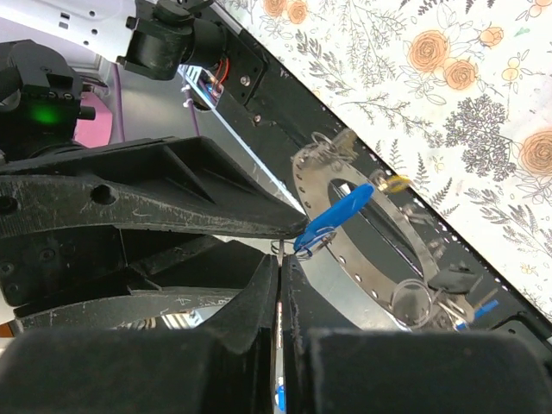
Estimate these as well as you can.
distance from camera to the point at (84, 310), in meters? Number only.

0.159

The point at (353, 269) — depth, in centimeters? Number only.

47.5

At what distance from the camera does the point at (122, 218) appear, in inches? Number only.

5.7

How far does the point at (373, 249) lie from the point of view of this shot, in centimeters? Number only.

45.2

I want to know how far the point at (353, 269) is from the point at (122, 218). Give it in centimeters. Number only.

37.3

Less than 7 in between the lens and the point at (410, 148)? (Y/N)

N

